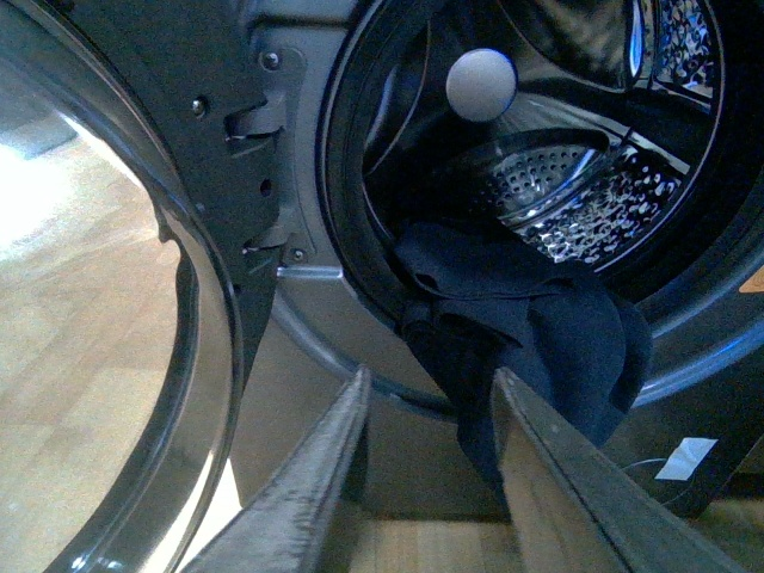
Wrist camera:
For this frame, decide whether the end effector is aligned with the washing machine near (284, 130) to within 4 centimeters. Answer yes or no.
no
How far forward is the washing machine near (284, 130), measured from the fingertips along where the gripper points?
Still 0.266 meters.
